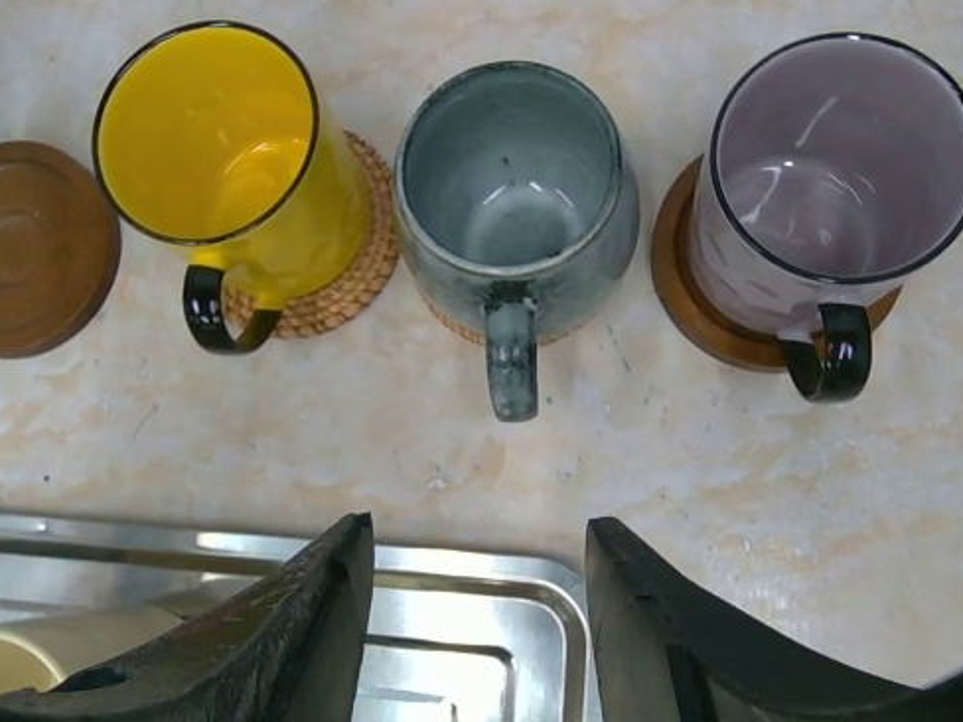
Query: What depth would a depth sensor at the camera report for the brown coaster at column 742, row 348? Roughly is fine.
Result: 333 mm
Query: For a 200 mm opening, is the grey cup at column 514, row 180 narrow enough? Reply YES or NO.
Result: YES
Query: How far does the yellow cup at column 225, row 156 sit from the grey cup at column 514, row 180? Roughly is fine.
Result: 133 mm
